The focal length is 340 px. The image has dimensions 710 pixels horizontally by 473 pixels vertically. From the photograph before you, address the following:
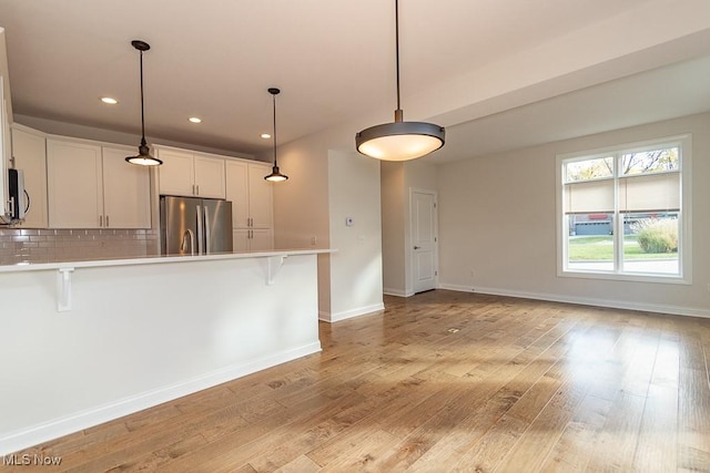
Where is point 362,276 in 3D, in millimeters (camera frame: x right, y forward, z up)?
(111, 5266, -615)

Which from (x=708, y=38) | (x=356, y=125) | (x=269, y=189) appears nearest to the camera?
(x=708, y=38)

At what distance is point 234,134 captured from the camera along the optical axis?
499cm

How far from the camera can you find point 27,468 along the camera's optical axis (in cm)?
182

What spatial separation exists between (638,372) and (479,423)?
1.76 meters

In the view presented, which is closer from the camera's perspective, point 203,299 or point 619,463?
point 619,463

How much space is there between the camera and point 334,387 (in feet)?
8.95

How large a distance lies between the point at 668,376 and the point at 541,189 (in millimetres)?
3766

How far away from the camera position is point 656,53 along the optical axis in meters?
2.37

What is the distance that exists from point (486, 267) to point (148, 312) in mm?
5889

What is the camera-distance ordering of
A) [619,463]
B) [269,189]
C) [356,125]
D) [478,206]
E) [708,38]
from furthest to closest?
[478,206] → [269,189] → [356,125] → [708,38] → [619,463]

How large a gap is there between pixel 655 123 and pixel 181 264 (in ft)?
20.7

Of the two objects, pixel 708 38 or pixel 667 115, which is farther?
pixel 667 115

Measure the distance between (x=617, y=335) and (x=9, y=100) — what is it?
6594 mm

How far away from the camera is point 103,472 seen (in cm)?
177

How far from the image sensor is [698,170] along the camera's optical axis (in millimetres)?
4570

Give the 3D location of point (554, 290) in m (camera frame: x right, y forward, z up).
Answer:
(3.44, 5.90, -0.94)

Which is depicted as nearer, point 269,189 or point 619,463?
point 619,463

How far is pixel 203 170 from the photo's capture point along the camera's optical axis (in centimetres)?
485

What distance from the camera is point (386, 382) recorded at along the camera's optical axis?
2791 millimetres

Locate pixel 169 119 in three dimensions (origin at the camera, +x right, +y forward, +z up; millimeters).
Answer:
(-2332, 4289, 1476)

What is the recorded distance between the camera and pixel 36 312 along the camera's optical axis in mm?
2064

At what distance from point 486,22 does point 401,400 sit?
2.80 metres
